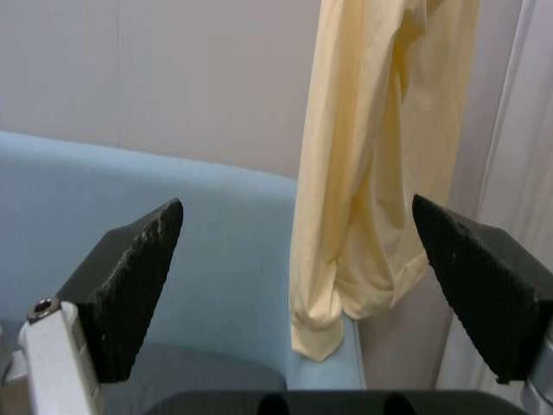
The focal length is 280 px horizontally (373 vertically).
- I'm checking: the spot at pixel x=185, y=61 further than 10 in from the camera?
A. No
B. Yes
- B.
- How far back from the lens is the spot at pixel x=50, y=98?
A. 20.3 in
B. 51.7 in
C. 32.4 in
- C.
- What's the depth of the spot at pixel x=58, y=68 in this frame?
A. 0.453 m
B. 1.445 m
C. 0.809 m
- C.
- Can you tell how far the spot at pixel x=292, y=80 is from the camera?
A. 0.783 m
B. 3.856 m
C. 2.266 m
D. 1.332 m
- A.
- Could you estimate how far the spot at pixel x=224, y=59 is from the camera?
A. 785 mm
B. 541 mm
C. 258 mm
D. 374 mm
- A.
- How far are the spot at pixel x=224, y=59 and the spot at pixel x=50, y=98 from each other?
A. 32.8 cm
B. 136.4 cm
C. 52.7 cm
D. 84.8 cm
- C.
